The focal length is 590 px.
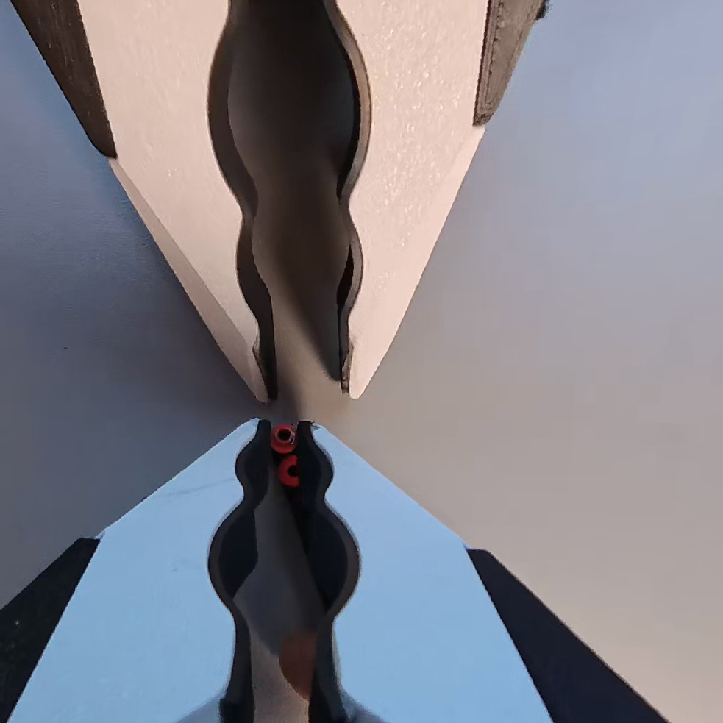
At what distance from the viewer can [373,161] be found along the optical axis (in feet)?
0.392

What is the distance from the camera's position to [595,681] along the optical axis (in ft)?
0.231

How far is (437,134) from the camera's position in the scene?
11.9cm

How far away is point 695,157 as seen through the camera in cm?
18.2

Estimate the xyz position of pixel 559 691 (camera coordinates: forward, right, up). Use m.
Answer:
(0.069, 0.024, -0.041)

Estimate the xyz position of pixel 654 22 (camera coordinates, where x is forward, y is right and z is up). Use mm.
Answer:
(189, 74, 83)

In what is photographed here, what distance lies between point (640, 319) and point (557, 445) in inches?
1.55

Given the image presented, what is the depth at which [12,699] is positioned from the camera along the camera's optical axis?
5.8 centimetres

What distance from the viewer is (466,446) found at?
0.159 meters

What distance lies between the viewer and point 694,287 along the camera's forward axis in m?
0.174

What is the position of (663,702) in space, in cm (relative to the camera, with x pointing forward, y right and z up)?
(14.8, 7.7, -8.9)

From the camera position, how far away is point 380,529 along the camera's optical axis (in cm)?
9.6

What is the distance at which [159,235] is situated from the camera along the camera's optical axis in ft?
0.412
